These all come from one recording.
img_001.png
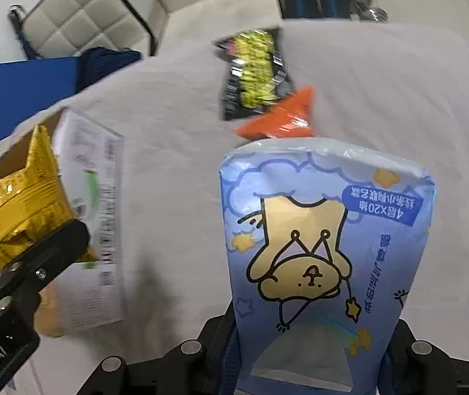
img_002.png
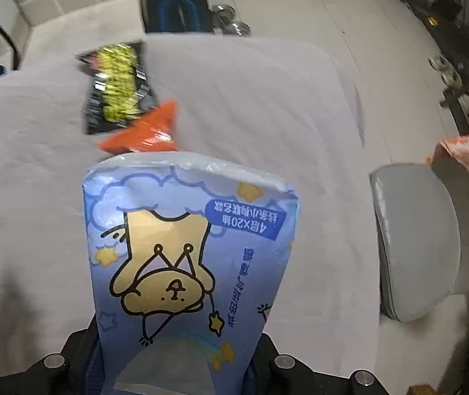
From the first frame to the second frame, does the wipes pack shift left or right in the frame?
left
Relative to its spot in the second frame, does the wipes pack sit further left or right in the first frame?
right
